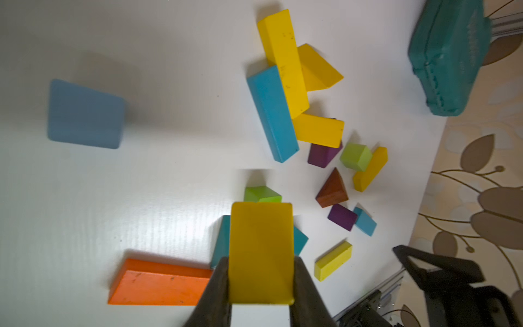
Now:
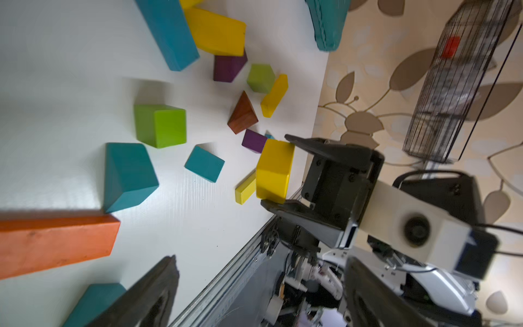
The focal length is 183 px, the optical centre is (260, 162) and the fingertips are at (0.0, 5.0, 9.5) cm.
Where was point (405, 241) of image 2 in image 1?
out of view
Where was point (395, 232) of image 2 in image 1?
out of view
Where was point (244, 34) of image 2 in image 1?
[342, 130]
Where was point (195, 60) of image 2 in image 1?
[295, 152]
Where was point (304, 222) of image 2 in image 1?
out of view
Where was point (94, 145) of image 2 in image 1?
[215, 216]
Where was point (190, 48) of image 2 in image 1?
[293, 144]
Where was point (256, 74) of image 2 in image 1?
[350, 154]
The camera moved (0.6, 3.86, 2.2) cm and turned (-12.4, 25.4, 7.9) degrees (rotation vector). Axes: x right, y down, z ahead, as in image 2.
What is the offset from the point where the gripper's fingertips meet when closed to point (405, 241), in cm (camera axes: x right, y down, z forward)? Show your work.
Same point in image 1: out of view, so can't triangulate
Estimated depth ≈ 13.5 cm
Right of the camera ≈ 10.7 cm
Down from the camera ≈ 5.5 cm
From the fingertips = (right, down, depth) - fingertips = (10.7, 5.5, 13.5) - (0.0, 5.0, 9.5) = (10.7, 0.5, 4.0) cm
Between the fingers? no
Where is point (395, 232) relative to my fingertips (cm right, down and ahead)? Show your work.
Same point in image 1: out of view, so can't triangulate
Estimated depth ≈ 14.5 cm
Right of the camera ≈ 10.7 cm
Down from the camera ≈ 5.2 cm
From the fingertips = (right, down, depth) - fingertips = (10.7, 5.2, 14.5) - (0.0, 5.0, 9.5) = (10.7, 0.2, 5.0) cm
Between the fingers? no
